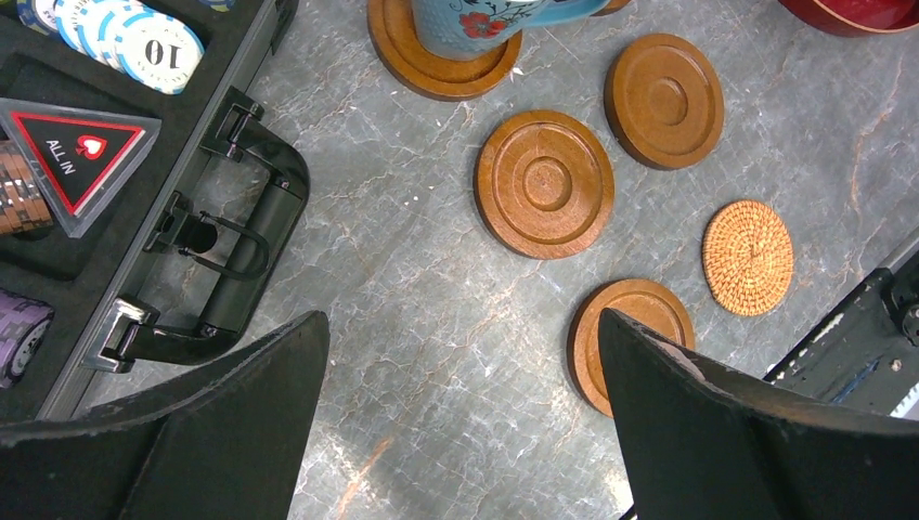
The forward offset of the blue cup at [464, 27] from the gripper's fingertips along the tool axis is 0.18 meters.
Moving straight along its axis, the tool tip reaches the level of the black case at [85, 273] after 0.06 meters.
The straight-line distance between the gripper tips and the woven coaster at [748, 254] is 0.35 meters.
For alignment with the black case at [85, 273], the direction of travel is left.
